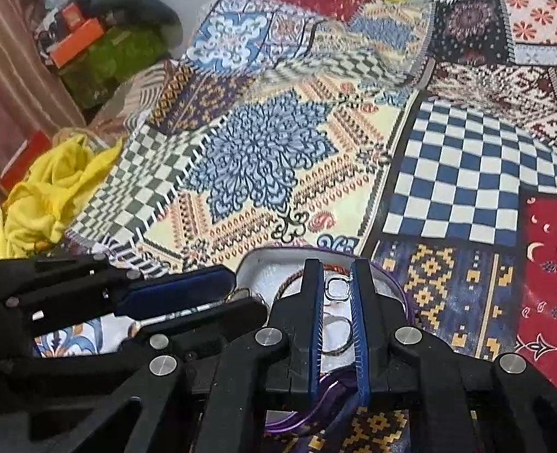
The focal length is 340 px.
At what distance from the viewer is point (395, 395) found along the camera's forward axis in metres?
0.067

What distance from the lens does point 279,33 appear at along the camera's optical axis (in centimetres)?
47.2

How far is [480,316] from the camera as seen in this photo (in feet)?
0.479

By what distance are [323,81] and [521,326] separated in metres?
0.260

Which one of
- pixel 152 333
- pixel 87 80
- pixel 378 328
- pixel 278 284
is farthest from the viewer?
pixel 87 80

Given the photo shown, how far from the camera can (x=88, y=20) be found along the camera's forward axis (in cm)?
113.5

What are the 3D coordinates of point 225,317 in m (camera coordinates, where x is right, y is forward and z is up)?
(-0.021, 0.128, -0.036)

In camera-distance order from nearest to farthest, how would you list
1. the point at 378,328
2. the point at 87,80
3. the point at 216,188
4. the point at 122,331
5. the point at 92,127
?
the point at 378,328 → the point at 122,331 → the point at 216,188 → the point at 92,127 → the point at 87,80

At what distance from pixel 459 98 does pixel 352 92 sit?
0.394 feet

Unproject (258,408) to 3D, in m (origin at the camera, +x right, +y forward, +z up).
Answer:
(-0.006, 0.067, -0.040)

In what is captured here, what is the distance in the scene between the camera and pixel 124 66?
138.1 centimetres

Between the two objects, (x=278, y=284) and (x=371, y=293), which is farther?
(x=278, y=284)

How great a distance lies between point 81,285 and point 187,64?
0.457 metres

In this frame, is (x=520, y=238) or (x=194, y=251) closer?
(x=520, y=238)

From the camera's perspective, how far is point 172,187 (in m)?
0.291

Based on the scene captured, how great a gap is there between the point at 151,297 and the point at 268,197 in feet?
0.426

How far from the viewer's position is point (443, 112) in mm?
240

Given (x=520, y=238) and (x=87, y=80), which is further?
(x=87, y=80)

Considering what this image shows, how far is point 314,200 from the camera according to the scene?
0.751 ft

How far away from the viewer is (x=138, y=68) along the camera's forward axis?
145.2 cm

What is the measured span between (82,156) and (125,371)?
70.5 cm

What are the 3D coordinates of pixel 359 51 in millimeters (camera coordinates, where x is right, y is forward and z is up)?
(97, 378, 220)

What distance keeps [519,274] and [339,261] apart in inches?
3.92
